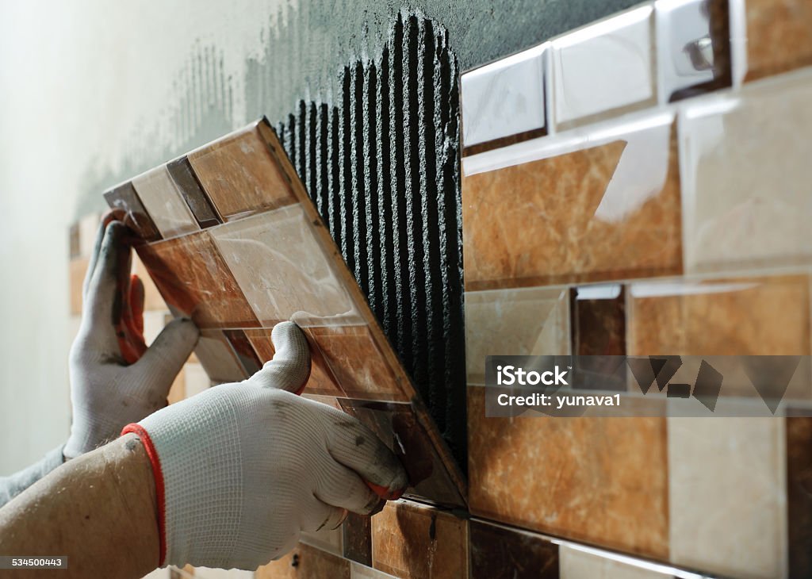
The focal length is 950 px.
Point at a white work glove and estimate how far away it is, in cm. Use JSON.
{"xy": [258, 466], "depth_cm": 53.1}
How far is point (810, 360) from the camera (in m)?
0.416
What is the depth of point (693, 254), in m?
0.444
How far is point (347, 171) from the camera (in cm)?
65.3
